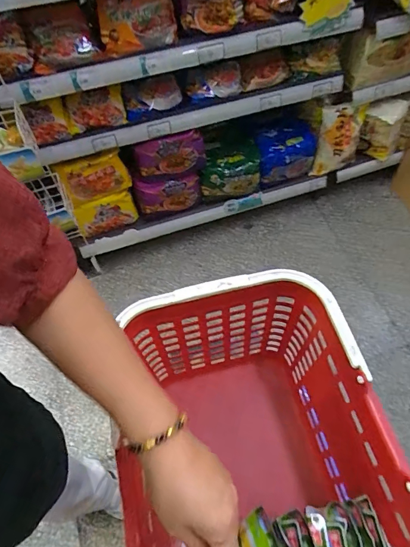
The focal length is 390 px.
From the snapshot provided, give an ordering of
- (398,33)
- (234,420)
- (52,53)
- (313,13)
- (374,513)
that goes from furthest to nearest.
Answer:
(398,33)
(313,13)
(52,53)
(234,420)
(374,513)

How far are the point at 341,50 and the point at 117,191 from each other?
755 millimetres

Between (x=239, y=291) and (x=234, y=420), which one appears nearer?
(x=239, y=291)

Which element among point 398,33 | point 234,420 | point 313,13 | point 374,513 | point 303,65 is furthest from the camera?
point 398,33

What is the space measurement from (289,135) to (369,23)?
353mm

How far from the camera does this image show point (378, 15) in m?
1.045

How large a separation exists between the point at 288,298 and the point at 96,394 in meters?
0.310

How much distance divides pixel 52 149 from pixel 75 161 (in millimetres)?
67

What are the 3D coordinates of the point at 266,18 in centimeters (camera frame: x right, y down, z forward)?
(15.1, -62.3, 95.1)

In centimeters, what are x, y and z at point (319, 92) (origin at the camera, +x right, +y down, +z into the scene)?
(33.4, -52.6, 113.2)

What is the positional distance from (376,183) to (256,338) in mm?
1097

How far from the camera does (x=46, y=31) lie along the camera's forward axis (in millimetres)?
824

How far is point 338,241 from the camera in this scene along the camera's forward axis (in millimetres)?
1398

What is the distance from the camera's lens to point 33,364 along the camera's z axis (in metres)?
1.228

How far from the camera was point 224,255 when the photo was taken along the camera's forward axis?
143.5 cm

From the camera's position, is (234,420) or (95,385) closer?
(95,385)

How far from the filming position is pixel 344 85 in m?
1.161

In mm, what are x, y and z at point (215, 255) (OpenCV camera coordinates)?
(38, -65, 1434)

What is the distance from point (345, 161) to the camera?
131.7cm

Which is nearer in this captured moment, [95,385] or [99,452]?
[95,385]

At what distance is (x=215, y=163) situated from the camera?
1.192 metres

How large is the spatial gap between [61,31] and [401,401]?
1.282m

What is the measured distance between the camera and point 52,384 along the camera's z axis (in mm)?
1206
